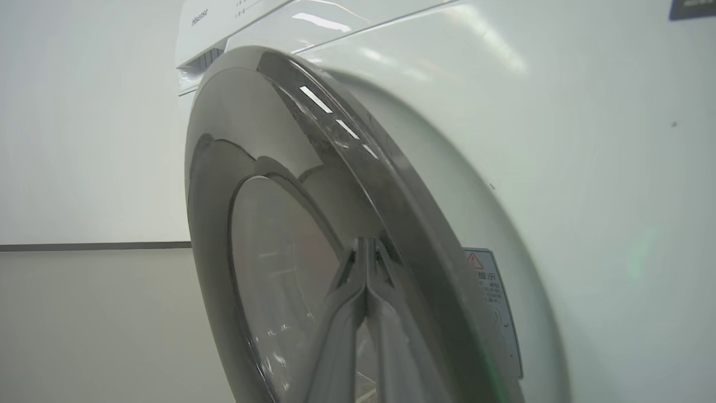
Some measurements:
Which one is more distant from the lens: the point at (644, 224) or the point at (147, 275)?
Answer:
the point at (147, 275)
Of the point at (154, 109) and the point at (304, 19), is the latter farther from the camera?
Answer:
nope
distance camera the point at (645, 211)
Give it in cm.
Answer:
approx. 9 centimeters
Figure out whether the point at (418, 80) or the point at (569, 76) is nearer the camera.
Answer:
the point at (569, 76)
What's the 3D distance the point at (569, 76) to the point at (418, 80), in cm?
Answer:
approx. 7 centimeters
If I drew a straight line from the point at (154, 109) to the point at (147, 275), how long would it be, in cm?
Answer:
approx. 74 centimeters
